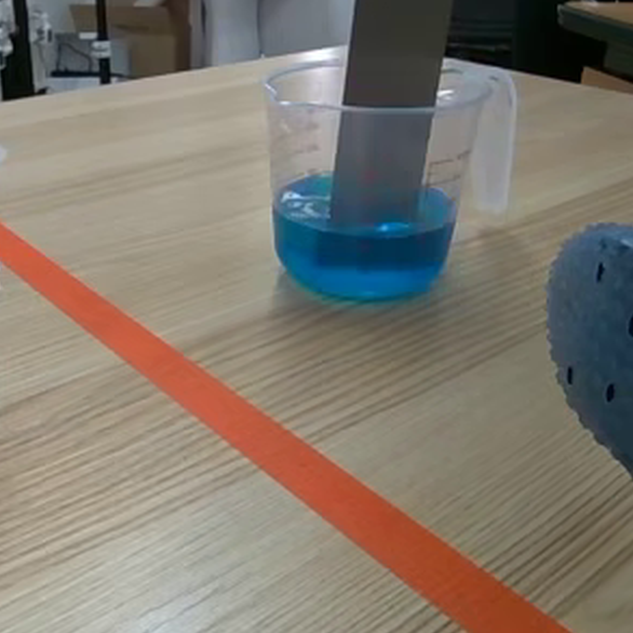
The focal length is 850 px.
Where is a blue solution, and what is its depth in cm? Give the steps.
Position in the image: (372, 262)
Opposite edges: (275, 229), (448, 251)
Size in pixels = sqrt((448 - 275)**2 + (251 - 229)**2) = 174 px
True size ~ 7.4 cm
Distance from the camera = focal length * true size / size in pixels = 850 * 7.4 / 174 = 36.1 cm
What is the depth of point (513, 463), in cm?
26.3
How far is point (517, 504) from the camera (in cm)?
24.6
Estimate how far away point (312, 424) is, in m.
0.282
